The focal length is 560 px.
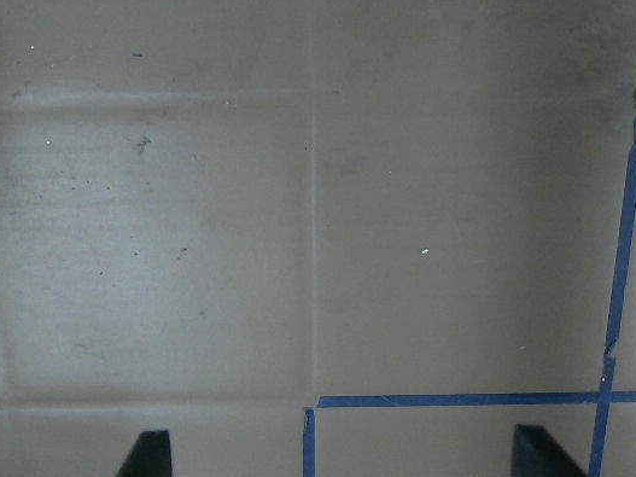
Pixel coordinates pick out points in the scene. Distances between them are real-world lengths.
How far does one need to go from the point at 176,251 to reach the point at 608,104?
0.330 m

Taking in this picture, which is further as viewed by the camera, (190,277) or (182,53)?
(190,277)

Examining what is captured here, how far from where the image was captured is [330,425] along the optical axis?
1.509 feet

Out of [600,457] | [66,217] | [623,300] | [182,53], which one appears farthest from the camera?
[600,457]

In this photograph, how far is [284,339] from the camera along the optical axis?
44.1 cm

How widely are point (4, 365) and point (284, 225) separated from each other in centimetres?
25.3

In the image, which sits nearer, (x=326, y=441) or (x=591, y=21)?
(x=591, y=21)

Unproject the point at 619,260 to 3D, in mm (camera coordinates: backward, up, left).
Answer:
(-433, -16, -228)

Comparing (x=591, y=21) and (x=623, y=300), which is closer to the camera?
(x=591, y=21)

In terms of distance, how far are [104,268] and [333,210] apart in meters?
0.180

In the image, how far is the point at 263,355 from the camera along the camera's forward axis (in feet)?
1.456

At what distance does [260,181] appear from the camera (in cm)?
41.1

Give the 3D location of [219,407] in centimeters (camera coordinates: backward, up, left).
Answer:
(-45.4, -13.7, 8.0)

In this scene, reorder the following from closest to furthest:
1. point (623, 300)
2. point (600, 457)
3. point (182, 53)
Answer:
point (182, 53)
point (623, 300)
point (600, 457)

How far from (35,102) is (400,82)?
259mm

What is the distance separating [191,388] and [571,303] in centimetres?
30.6

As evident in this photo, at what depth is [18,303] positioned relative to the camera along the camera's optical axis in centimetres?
42.8

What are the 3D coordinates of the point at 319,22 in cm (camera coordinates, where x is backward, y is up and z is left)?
(-38.6, 14.8, -0.1)

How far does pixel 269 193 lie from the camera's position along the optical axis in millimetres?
413

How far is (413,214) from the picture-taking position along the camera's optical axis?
1.377 feet

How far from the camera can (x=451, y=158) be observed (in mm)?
411

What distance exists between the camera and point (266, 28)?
385 millimetres

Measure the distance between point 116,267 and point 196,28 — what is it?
18.5 cm
